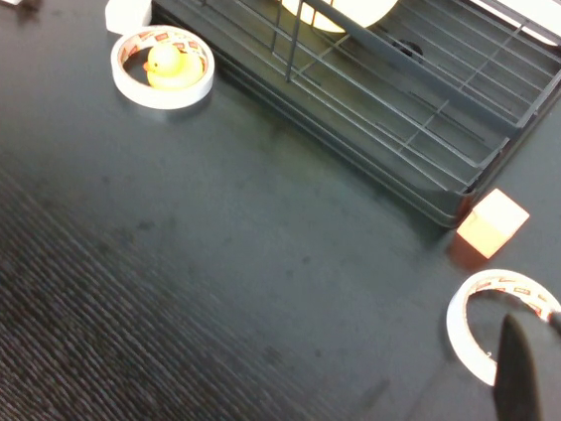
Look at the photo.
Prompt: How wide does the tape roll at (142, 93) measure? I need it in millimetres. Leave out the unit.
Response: 91

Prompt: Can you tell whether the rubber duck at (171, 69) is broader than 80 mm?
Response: no

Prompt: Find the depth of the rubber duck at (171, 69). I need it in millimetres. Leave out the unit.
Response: 543

